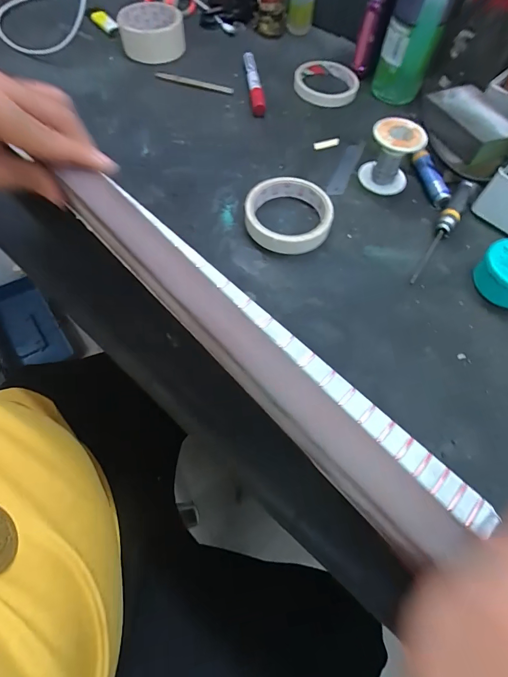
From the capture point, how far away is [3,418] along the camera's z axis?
274 millimetres

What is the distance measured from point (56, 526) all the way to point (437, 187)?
0.49 meters

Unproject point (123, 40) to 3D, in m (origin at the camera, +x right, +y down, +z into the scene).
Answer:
(-0.194, -0.445, 0.509)

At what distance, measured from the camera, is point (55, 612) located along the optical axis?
226mm

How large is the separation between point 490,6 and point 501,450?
0.47 metres

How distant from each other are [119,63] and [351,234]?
0.44 metres

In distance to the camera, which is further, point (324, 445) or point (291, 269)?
point (291, 269)

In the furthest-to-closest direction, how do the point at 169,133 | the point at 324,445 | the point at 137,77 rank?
the point at 137,77 > the point at 169,133 > the point at 324,445

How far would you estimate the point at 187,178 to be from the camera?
0.39 metres

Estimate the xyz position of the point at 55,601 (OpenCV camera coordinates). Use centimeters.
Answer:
(-13.5, 17.9, 22.9)

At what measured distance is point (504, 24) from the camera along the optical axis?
38.6 centimetres

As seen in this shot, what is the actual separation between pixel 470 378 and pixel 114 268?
0.38 meters

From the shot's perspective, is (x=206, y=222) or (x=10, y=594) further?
(x=206, y=222)

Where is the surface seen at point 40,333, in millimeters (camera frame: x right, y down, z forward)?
(-686, -17, 1090)

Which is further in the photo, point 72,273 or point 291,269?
point 72,273

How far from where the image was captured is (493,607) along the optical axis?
144mm

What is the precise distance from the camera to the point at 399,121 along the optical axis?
36.3 cm

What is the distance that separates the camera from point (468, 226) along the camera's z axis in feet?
1.22

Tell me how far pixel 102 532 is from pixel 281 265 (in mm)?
304

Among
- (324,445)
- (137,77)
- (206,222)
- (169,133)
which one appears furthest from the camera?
(137,77)

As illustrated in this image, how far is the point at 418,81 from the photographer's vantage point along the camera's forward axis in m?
0.46

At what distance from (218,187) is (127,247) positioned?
19.3 centimetres

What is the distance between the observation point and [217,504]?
88.4cm
